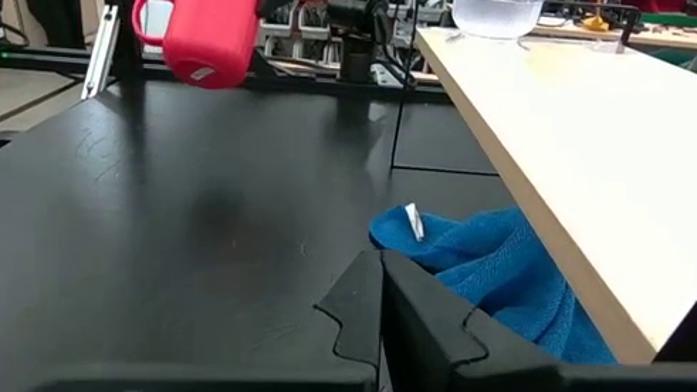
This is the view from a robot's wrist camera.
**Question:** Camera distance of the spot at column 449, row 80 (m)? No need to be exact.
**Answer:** ~0.30 m

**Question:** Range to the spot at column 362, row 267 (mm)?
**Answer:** ~92 mm

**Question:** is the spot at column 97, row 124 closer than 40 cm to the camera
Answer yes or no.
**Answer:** no

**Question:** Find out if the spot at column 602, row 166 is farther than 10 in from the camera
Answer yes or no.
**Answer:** no

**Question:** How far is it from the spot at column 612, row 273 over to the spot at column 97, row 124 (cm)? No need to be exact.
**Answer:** ~58 cm

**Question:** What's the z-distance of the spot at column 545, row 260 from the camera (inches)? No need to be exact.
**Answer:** ~12 in

